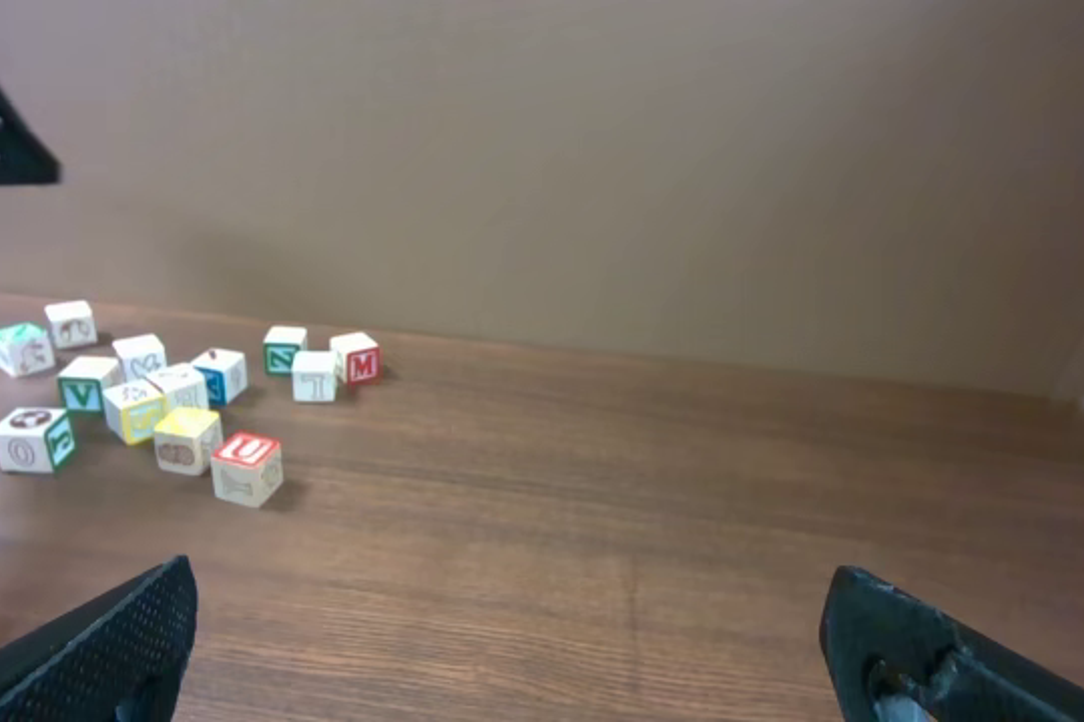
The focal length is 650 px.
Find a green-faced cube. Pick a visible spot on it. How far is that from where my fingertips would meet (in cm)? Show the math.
Where the fingertips would meet: pixel (508, 598), depth: about 9.5 cm
Green-faced cube: pixel (31, 438), depth: about 38.5 cm
Forward = object depth - fingertip depth = 38.5 - 9.5 = 29.0 cm
Right of the fingertips: about -28.5 cm
Down from the fingertips: about 1.2 cm
Straight-line distance = sqrt(forward^2 + right^2 + down^2) = sqrt(29.0^2 + (-28.5)^2 + 1.2^2) = 40.7 cm
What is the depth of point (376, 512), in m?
0.395
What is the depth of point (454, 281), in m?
0.618
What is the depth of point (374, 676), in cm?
29.2
